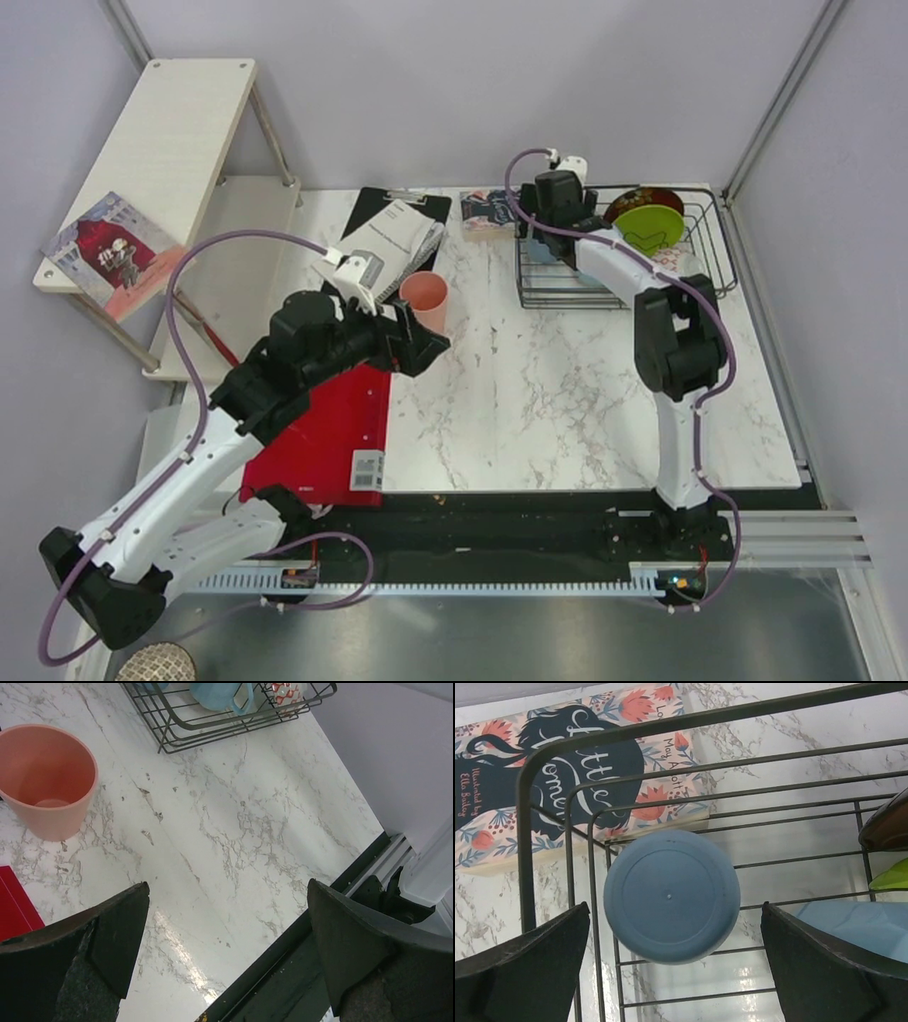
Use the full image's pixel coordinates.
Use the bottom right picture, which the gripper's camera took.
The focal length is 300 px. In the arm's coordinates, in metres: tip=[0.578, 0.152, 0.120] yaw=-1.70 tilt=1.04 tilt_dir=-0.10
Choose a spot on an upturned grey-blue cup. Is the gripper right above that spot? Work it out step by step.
Upturned grey-blue cup: at (671, 896)
Going straight down, the gripper lands at: (674, 912)
Gap right in the image ≈ 0.000 m
Gap up in the image ≈ 0.005 m
Image right, in the arm's axes = (cos(yaw), sin(yaw)) = (cos(-1.70), sin(-1.70)) = (-0.129, -0.992)
Image up, in the arm's axes = (-sin(yaw), cos(yaw)) = (0.992, -0.129)
Move = gap right · image right + gap up · image up = 0.000 · (-0.129, -0.992) + 0.005 · (0.992, -0.129) = (0.005, -0.001) m
Goal = tip + move = (0.578, 0.152) + (0.005, -0.001) = (0.583, 0.151) m
Distance to move = √(0.005² + (-0.001)²) = 0.005 m
Lined up (within 0.02 m)? 0.005 < 0.02, so yes
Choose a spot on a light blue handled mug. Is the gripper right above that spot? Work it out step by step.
Light blue handled mug: at (863, 924)
Going straight down, the gripper lands at: (674, 912)
Gap right in the image ≈ 0.084 m
Gap up in the image ≈ -0.007 m
Image right, in the arm's axes = (cos(yaw), sin(yaw)) = (cos(-1.70), sin(-1.70)) = (-0.129, -0.992)
Image up, in the arm's axes = (-sin(yaw), cos(yaw)) = (0.992, -0.129)
Move = gap right · image right + gap up · image up = 0.084 · (-0.129, -0.992) + (-0.007) · (0.992, -0.129) = (-0.018, -0.082) m
Goal = tip + move = (0.578, 0.152) + (-0.018, -0.082) = (0.560, 0.070) m
Distance to move = √((-0.018)² + (-0.082)²) = 0.084 m
Lined up (within 0.02 m)? 0.084 ≥ 0.02, so no
